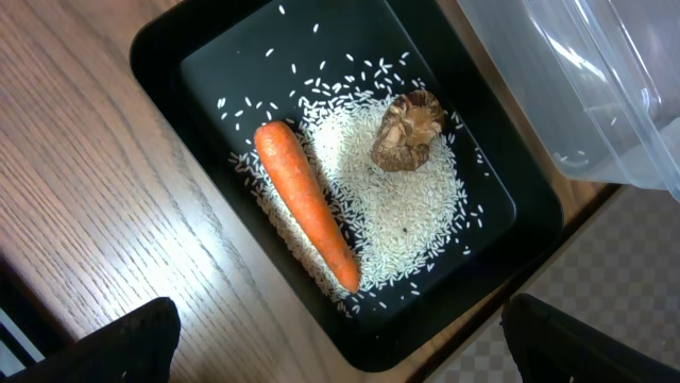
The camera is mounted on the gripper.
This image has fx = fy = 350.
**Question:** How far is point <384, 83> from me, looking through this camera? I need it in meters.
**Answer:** about 0.262 meters

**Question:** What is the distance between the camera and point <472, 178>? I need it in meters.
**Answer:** about 0.276 meters

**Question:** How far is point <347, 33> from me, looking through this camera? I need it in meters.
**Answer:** about 0.257 meters

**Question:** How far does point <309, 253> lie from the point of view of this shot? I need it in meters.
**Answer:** about 0.261 meters

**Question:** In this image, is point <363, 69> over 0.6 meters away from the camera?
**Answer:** no

